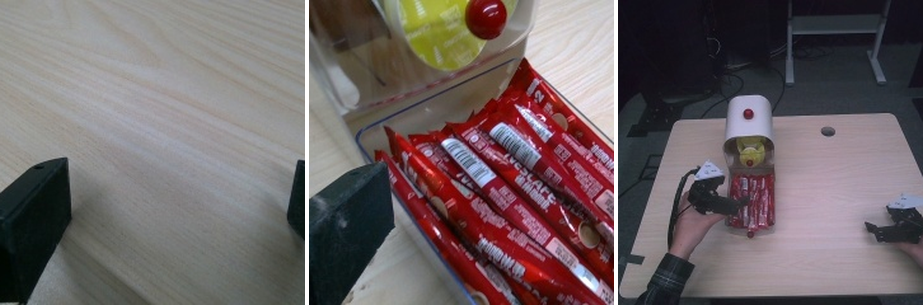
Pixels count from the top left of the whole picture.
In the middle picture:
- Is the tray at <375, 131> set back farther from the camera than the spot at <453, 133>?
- No
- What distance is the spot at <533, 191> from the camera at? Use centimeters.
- The depth is 14.8 cm.
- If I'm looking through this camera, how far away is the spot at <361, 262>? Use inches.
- Roughly 2.9 in from the viewpoint.
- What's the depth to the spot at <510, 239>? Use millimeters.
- I'd say 124 mm.
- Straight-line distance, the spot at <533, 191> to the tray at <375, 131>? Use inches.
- They're about 3.5 in apart.
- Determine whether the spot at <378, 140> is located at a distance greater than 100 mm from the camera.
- Yes
